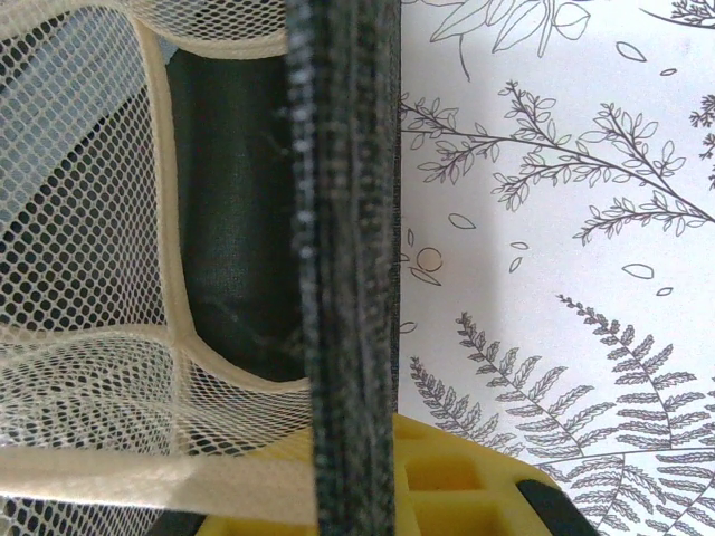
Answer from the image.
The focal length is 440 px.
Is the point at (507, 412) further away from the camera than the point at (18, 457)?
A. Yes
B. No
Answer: A.
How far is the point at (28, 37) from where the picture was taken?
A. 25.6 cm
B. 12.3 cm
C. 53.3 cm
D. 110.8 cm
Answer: B.
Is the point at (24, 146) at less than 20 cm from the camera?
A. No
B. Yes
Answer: B.
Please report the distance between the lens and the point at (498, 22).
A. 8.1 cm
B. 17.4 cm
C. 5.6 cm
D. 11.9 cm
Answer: D.
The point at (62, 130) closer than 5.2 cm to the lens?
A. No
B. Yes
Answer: A.
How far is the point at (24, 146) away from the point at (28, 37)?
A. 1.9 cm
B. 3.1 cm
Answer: B.
